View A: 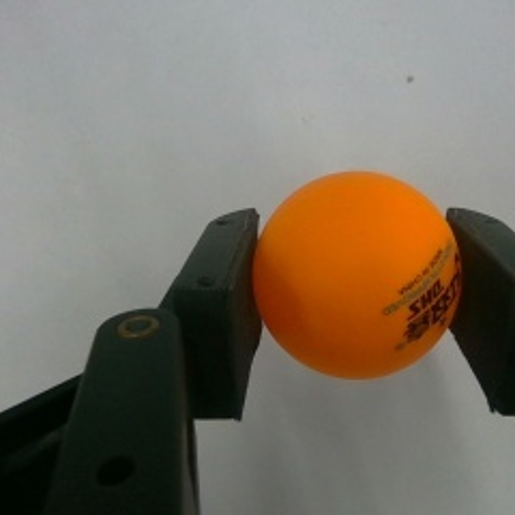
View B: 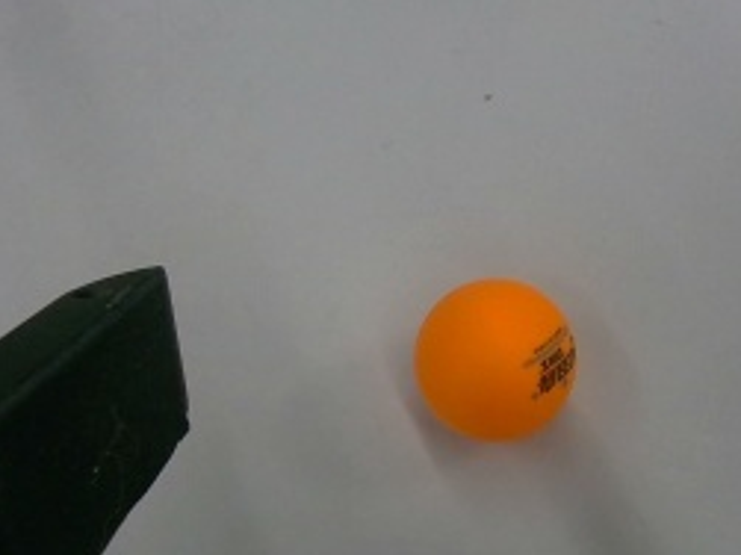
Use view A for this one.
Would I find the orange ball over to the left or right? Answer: right
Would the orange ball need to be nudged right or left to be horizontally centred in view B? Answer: left
